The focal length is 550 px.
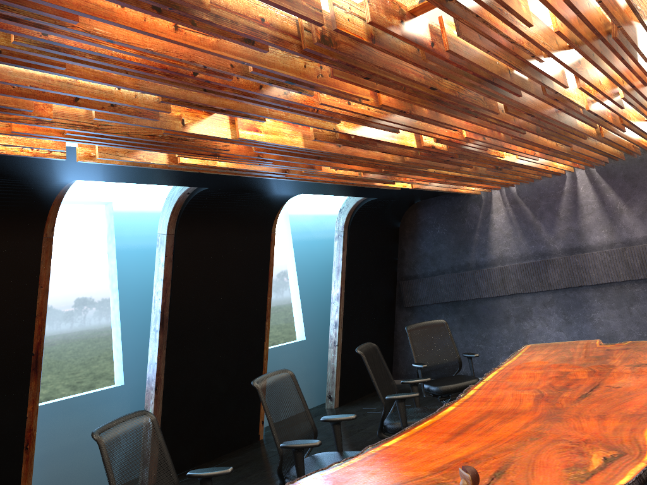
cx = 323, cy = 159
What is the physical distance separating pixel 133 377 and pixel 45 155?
4.02m

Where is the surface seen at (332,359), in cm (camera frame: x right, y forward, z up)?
(13, 869, -313)

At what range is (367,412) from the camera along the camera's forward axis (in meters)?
8.00

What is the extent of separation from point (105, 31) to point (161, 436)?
2.54m

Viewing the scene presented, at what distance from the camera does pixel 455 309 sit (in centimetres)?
922

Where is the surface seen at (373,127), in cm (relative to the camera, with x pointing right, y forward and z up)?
(38, 421, 24)

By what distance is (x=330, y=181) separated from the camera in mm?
6085

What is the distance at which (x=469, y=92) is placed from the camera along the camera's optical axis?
3999 mm

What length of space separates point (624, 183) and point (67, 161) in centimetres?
715

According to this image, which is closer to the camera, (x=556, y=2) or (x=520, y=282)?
(x=556, y=2)

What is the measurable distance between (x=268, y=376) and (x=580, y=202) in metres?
5.84

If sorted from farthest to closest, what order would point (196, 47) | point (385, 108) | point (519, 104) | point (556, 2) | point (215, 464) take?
1. point (215, 464)
2. point (519, 104)
3. point (385, 108)
4. point (556, 2)
5. point (196, 47)

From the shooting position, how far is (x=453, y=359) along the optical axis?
21.8 feet

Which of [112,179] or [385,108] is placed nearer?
[385,108]

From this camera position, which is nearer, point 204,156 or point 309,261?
point 204,156

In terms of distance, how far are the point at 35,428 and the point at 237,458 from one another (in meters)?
2.45

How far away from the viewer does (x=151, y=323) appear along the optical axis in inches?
246

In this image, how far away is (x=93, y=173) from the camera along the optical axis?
15.6ft

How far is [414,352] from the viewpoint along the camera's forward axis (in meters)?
6.58

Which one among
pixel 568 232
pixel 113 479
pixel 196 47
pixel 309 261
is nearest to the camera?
pixel 196 47

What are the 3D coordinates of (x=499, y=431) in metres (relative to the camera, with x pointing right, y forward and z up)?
(1.04, 3.27, -1.60)

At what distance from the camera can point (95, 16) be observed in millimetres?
2122

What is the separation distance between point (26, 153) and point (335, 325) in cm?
610
